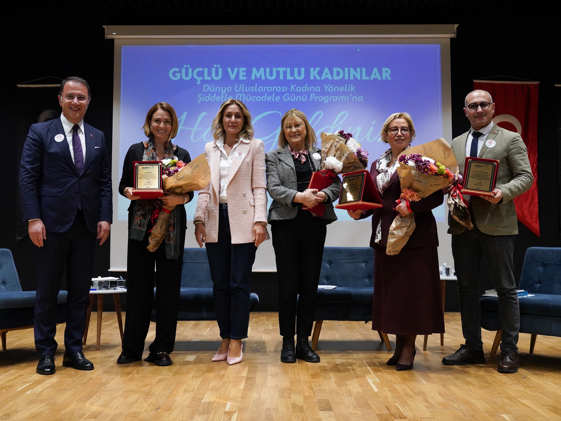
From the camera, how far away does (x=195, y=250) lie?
4131 millimetres

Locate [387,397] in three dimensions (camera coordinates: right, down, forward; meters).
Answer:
(0.49, 0.85, 2.15)

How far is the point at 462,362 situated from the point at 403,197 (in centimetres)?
109

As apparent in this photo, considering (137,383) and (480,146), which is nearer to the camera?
(137,383)

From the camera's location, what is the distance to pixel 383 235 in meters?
2.74

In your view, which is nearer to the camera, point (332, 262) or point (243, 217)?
point (243, 217)

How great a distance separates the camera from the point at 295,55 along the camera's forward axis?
5.73 meters

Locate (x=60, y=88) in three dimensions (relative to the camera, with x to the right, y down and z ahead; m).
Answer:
(-1.29, -0.72, 2.78)

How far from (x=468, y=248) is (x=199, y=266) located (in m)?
2.17

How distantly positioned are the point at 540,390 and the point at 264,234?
1.65 metres

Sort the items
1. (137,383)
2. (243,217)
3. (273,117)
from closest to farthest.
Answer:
(137,383) < (243,217) < (273,117)

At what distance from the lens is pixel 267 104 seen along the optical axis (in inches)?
221

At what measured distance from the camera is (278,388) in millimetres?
2299

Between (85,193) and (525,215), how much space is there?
5.11 m

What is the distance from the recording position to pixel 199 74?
5688 millimetres

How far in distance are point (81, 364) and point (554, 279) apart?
313 centimetres

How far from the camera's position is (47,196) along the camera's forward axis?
2.68 meters

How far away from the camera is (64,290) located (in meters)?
3.19

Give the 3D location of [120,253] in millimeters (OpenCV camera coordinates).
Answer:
(-1895, 510, 5616)

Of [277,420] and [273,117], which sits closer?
[277,420]

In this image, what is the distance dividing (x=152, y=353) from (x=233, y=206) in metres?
1.02

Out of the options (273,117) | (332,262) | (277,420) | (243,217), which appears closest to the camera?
(277,420)

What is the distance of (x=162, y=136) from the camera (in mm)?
2887
